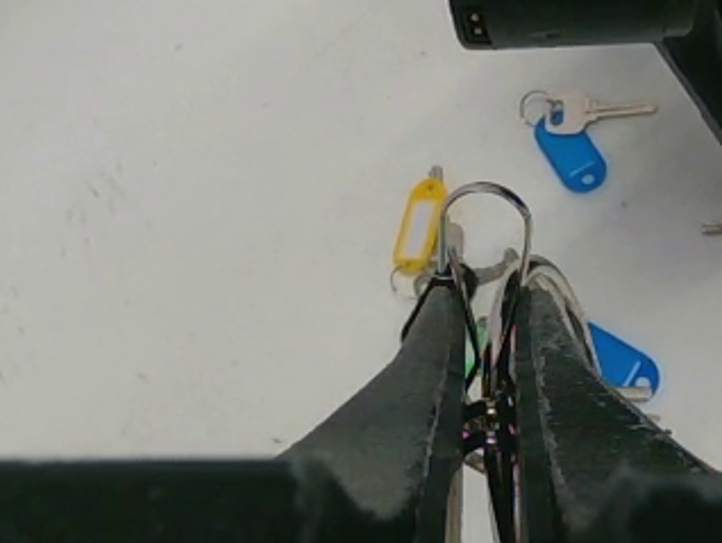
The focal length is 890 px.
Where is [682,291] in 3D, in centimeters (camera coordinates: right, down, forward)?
(13.5, 0.9, 36.3)

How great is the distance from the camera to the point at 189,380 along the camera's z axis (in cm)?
46.8

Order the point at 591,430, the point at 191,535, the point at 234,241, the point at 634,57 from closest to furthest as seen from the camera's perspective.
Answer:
the point at 191,535 → the point at 591,430 → the point at 634,57 → the point at 234,241

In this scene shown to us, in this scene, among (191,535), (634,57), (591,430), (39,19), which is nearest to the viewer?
(191,535)

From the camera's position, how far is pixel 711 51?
0.26 meters

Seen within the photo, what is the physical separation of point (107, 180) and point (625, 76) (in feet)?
1.00

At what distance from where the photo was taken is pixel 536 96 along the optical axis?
16.77 inches

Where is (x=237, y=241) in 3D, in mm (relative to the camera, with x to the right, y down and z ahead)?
(-63, -16, 484)

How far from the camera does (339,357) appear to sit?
0.43 m

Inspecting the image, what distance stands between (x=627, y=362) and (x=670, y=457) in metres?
0.30

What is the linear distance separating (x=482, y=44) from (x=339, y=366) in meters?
0.25

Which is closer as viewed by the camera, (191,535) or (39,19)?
(191,535)

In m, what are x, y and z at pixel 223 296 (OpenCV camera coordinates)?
(-0.069, 0.012, 0.476)

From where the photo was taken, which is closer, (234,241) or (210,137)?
(234,241)

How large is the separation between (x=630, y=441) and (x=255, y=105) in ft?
1.48

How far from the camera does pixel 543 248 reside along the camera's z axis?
0.40m

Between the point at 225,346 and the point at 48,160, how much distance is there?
7.73 inches

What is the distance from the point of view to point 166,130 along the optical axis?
21.12 inches

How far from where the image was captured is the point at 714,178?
372 millimetres

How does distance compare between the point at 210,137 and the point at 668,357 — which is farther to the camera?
the point at 210,137

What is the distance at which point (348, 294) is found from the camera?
1.446 ft

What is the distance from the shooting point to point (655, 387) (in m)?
0.36

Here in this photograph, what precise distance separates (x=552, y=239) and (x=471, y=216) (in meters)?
0.04
